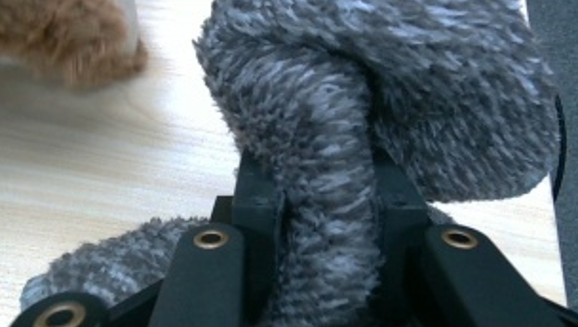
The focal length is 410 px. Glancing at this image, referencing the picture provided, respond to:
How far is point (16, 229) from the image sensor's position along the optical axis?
178 millimetres

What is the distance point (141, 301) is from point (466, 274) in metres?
0.052

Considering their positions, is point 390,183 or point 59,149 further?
point 59,149

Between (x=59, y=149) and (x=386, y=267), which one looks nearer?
(x=386, y=267)

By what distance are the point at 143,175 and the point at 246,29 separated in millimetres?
131

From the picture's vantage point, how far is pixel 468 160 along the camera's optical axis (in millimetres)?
87

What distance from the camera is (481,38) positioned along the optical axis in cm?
7.3

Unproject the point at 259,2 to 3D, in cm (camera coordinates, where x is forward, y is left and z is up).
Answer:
(7.5, 0.6, 3.0)

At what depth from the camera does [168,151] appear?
19.5cm

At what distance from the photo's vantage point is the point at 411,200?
0.078 m

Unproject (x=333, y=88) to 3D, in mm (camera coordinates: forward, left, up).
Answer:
(74, -8, 14)

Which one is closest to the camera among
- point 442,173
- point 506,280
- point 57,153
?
point 506,280

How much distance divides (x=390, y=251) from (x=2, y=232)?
0.575ft

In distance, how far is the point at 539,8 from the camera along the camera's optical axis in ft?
3.423

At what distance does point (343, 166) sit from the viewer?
0.246 feet

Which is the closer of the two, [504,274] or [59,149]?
[504,274]

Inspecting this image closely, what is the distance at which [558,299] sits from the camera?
0.592 feet

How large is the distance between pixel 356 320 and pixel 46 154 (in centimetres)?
17.4

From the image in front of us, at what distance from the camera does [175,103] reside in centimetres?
20.4

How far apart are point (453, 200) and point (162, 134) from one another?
144 mm

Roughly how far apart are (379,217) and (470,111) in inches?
1.07

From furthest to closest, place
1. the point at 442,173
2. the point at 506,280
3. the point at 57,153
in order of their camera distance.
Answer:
the point at 57,153
the point at 442,173
the point at 506,280

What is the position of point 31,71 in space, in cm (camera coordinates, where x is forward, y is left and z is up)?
(20.7, 13.3, 4.8)
